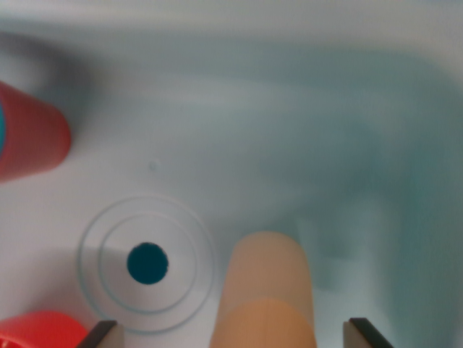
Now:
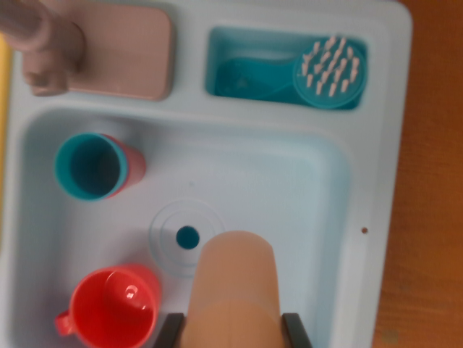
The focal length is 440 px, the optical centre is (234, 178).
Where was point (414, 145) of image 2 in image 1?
out of view
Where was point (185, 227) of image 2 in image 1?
[143, 245]
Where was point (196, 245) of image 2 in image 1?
[162, 277]
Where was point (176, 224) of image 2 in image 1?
[126, 240]
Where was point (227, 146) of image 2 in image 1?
[215, 101]
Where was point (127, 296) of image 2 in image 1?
out of view
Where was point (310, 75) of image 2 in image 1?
out of view
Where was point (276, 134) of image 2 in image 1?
[314, 58]
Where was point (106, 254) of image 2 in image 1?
[3, 295]
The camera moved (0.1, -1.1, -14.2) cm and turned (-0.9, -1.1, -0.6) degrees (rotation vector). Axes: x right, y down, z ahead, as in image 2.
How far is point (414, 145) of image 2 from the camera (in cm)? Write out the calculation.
Match in image 1: out of view, so can't triangulate
Depth by eye ≈ 34.7 cm
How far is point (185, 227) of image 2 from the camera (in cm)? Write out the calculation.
Match in image 1: (143, 245)
Lens distortion: small
Without the rotation = (143, 245) rotated by (0.9, 1.1, 0.6) degrees = (151, 237)
Parallax in x = 151 - 185 = -34 px
Pixels from centre = 151 - 234 = -83 px
Depth = (focal length · move right - pixels from centre · move ahead) / parallax = (440 · 0.1 - (-83) · (-14.2)) / (-34) = (44 - 1178.6) / (-34) = -1134.6 / (-34) = 33.4 cm
